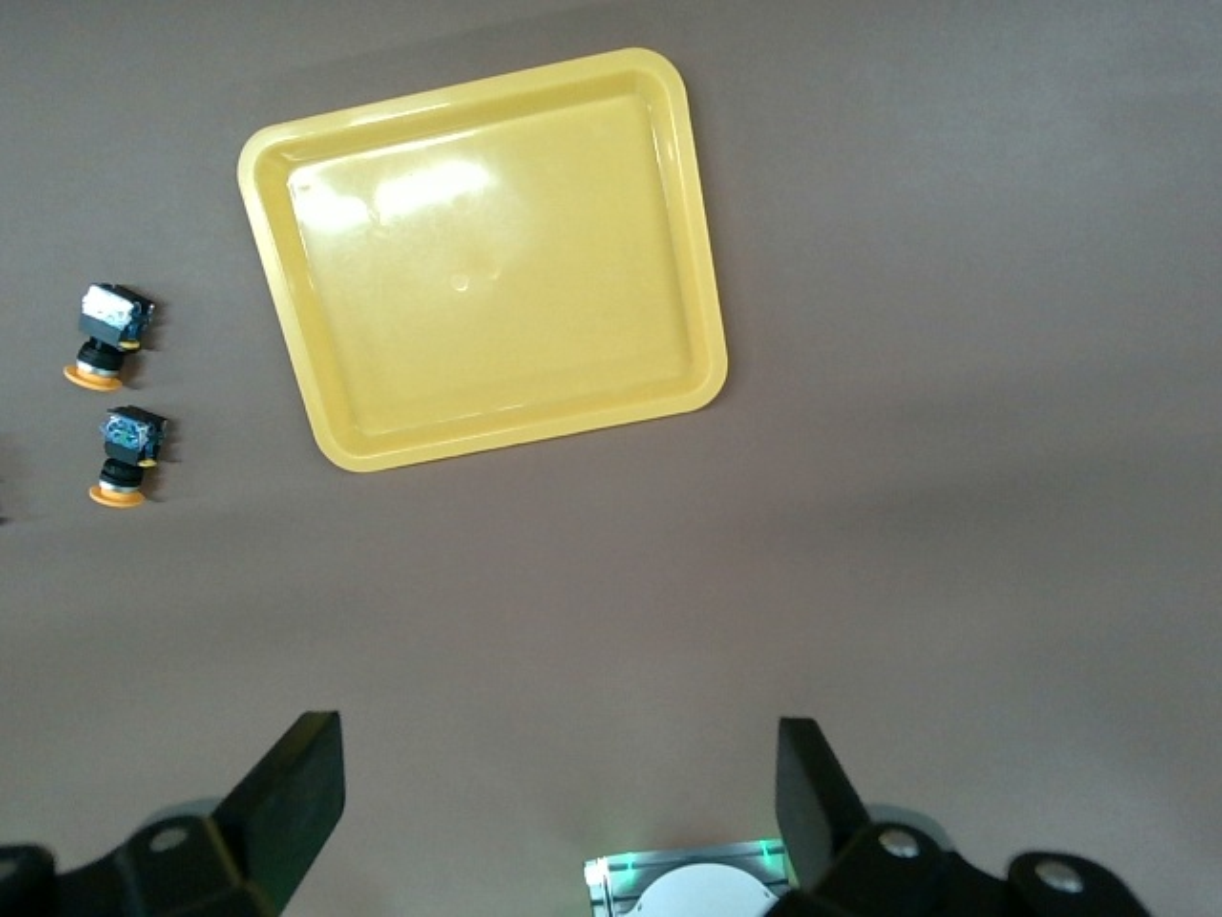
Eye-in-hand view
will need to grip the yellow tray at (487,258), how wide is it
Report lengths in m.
around 0.336 metres
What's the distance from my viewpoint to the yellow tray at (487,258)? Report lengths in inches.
around 22.9 inches
